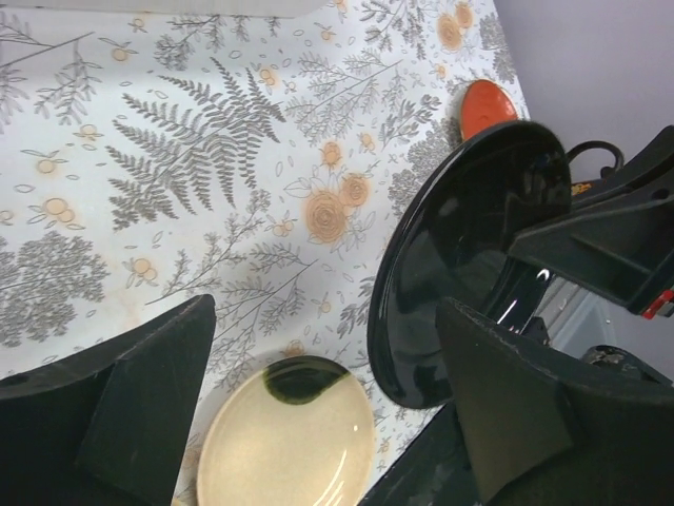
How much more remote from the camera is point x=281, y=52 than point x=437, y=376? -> 4.5 in.
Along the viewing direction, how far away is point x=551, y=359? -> 3.4 in.
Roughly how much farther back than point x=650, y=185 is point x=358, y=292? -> 5.8 in.
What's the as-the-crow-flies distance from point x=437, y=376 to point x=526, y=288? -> 3.1 in.
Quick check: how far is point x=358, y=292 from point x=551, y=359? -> 11.2 in.
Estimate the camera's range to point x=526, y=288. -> 9.7 in.
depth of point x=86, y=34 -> 10.1 in.
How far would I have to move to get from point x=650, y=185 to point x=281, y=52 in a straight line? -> 10.8 in.
